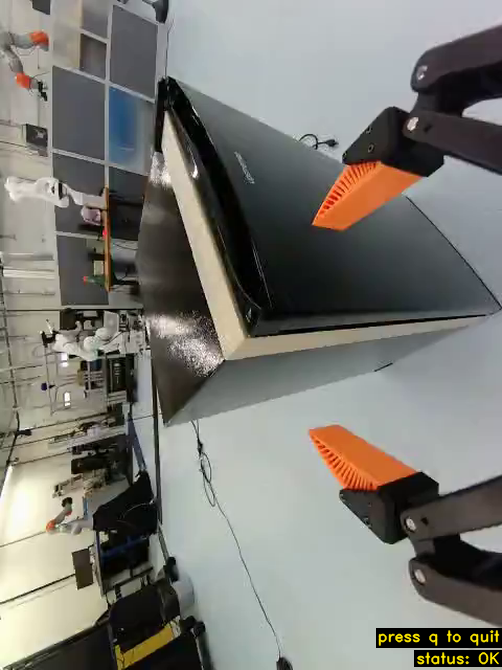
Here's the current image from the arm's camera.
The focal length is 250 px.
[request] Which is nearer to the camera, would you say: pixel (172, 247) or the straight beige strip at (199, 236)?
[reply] straight beige strip at (199, 236)
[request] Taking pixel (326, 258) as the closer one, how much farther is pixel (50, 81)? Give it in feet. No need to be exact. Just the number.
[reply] 7
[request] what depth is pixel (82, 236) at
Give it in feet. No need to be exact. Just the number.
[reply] 9
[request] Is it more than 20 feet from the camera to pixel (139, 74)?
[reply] No
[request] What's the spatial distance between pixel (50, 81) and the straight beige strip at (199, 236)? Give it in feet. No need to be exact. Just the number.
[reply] 13
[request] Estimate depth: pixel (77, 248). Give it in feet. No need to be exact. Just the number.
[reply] 9
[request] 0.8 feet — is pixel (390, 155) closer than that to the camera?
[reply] Yes
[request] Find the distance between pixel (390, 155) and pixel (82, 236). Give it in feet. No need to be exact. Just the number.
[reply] 12
